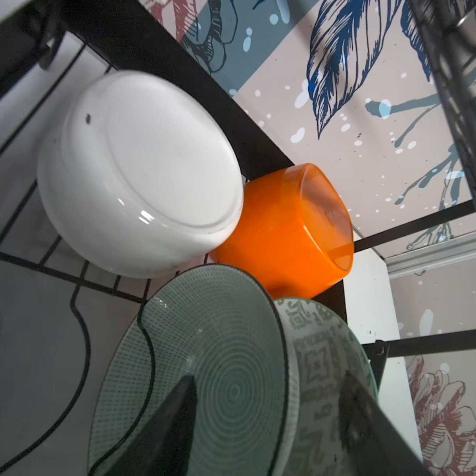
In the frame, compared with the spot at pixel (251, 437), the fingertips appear higher.
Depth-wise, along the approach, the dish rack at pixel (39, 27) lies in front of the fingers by 9.6 cm.
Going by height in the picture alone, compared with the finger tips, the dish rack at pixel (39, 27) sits higher.
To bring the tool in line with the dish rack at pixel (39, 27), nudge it left.
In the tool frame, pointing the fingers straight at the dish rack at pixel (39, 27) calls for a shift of 10.8 cm to the left and 11.3 cm up.
